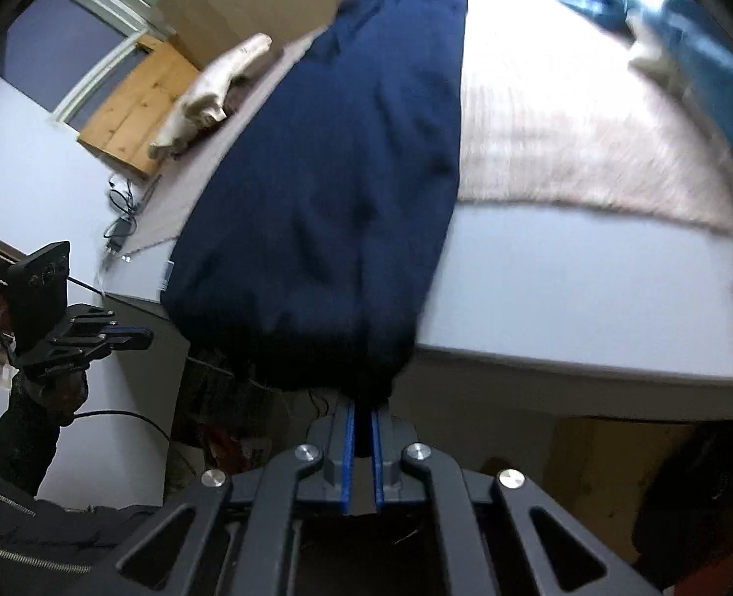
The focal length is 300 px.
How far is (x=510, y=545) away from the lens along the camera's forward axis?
1.75 inches

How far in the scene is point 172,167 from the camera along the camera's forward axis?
49.9cm

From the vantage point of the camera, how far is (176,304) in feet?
0.586

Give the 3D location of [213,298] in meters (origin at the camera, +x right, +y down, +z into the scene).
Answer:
(-0.088, 0.000, 0.161)

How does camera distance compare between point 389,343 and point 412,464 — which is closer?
point 412,464

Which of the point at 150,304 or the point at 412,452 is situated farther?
the point at 150,304

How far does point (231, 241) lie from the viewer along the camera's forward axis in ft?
0.576

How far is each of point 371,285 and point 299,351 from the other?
41mm

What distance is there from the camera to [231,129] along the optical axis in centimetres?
37.7

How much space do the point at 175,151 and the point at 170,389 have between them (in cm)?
62.2

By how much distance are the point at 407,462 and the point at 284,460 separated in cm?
3.3

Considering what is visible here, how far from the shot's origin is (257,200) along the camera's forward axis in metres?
0.182

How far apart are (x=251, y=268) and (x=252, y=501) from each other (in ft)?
0.410

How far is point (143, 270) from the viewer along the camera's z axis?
0.349 metres

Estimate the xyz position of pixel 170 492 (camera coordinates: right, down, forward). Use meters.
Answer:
(-0.649, 0.633, 0.695)

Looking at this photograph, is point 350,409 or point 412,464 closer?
point 412,464

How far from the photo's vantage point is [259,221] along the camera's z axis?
0.171 meters

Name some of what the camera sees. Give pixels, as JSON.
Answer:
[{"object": "navy garment", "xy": [342, 180]}]
